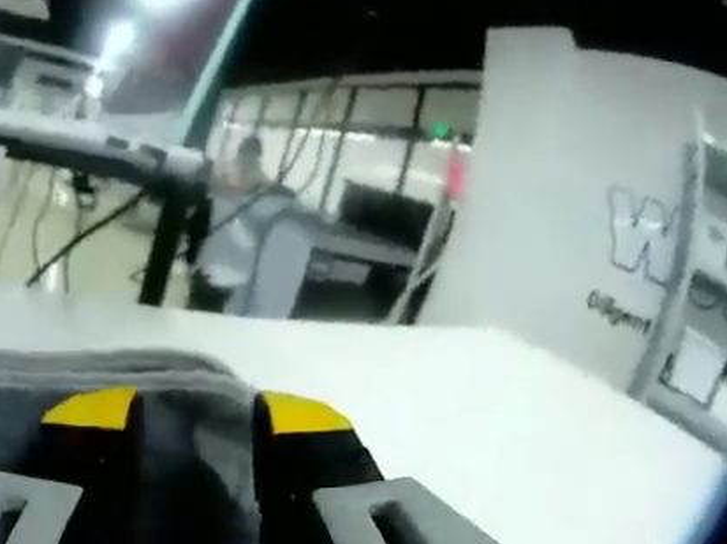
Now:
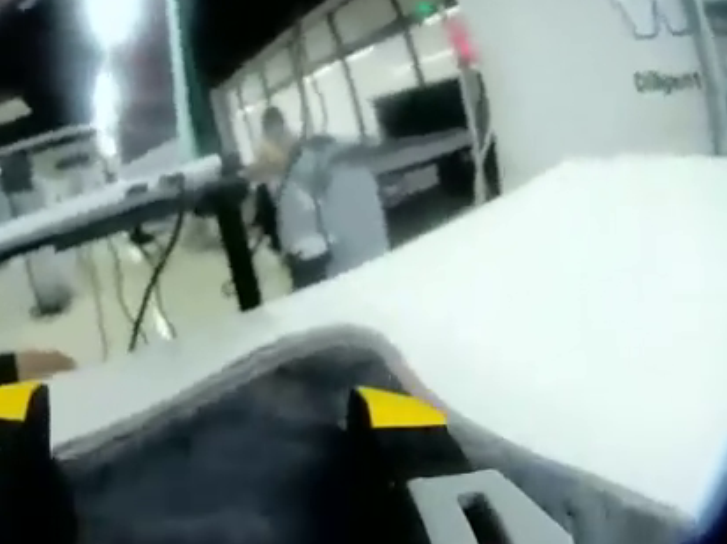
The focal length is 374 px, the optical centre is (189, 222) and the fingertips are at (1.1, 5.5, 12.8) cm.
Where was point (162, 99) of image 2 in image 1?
[173, 72]
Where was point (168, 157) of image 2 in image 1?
[154, 129]
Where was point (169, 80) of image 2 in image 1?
[201, 64]
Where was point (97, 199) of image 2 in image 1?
[76, 130]
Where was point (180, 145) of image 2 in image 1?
[175, 125]
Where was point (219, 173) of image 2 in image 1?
[196, 171]
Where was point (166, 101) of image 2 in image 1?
[175, 78]
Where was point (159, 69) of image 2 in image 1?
[183, 48]
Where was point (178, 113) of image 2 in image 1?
[192, 98]
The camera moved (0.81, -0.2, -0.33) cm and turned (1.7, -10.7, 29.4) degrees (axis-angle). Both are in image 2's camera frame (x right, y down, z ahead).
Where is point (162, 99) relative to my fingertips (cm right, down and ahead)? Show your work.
In image 1: (173, 72)
Lens distortion: too large to triangulate
Depth ≈ 29.9 cm
Right of the camera ≈ -2.2 cm
Down from the camera ≈ -10.2 cm
Offset = (right, down, depth) - fingertips = (-2.2, -10.2, 29.9) - (1.1, 5.5, 12.8) = (-3.3, -15.7, 17.1) cm
Would the fingertips close on that exact spot? no
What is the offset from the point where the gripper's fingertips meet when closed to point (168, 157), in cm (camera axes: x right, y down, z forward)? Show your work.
In image 1: (154, 129)
Lens distortion: too large to triangulate
Depth ≈ 30.5 cm
Right of the camera = (x - centre x) × depth / focal length = (168 - 189) × 30.5 / 374 = -1.7 cm
Down from the camera = (y - centre y) × depth / focal length = (157 - 222) × 30.5 / 374 = -5.3 cm
Offset = (right, down, depth) - fingertips = (-1.7, -5.3, 30.5) - (1.1, 5.5, 12.8) = (-2.8, -10.8, 17.7) cm
Would the fingertips close on that exact spot? no
